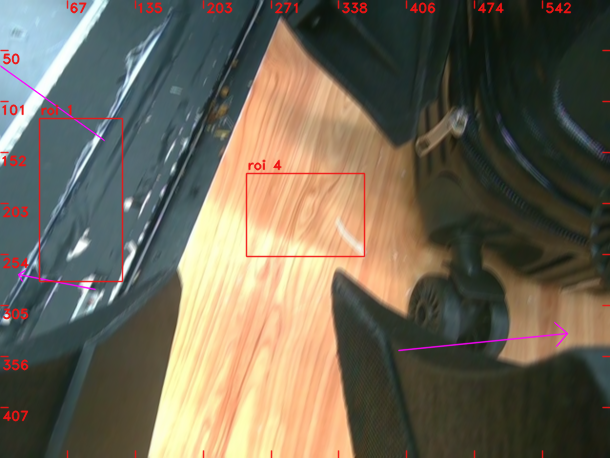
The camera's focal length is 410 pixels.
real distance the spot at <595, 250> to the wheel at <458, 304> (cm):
10.6
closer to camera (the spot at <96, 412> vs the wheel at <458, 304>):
spot at <96, 412>
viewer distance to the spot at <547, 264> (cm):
26.1
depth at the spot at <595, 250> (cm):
15.3
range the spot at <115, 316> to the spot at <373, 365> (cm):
6.1
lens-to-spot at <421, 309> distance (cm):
27.6
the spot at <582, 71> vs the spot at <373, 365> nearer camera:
spot at <373, 365>
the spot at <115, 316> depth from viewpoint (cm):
9.5
